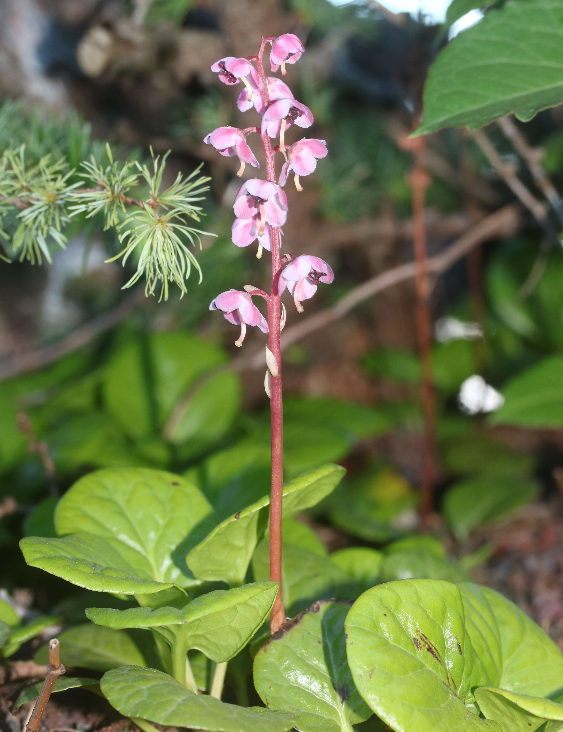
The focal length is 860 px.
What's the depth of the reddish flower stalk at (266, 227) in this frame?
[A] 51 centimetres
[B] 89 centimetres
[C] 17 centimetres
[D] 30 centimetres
[D] 30 centimetres

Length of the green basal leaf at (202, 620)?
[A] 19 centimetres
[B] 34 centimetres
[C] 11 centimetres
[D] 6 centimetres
[D] 6 centimetres

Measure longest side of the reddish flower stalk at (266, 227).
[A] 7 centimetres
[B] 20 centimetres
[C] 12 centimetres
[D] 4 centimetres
[B] 20 centimetres

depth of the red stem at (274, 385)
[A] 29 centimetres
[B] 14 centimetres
[A] 29 centimetres

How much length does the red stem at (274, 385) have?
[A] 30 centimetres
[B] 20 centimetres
[B] 20 centimetres

